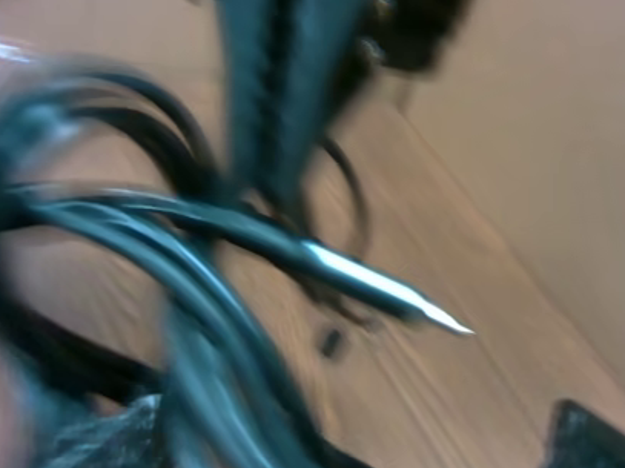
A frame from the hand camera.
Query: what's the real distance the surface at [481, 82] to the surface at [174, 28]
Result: Around 55.0 cm
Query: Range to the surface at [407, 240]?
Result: Around 70.3 cm
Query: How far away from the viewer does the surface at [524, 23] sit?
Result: Around 74.0 cm
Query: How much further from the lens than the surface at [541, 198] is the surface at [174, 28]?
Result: Around 21.9 cm
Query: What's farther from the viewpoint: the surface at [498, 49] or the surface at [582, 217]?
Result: The surface at [498, 49]
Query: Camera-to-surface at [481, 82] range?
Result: Around 83.0 cm
